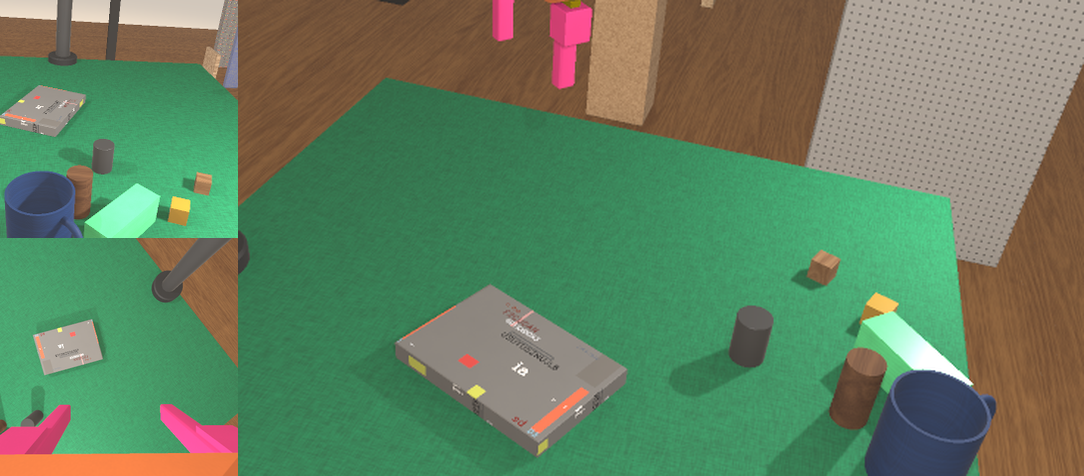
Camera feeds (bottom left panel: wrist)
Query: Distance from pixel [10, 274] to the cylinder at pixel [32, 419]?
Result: 439 mm.
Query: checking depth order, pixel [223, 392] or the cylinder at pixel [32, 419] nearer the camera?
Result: The cylinder at pixel [32, 419].
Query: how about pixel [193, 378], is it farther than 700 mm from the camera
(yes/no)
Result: No.
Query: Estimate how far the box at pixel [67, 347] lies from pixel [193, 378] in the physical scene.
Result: 412 mm.
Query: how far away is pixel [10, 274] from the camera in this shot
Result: 330 mm.
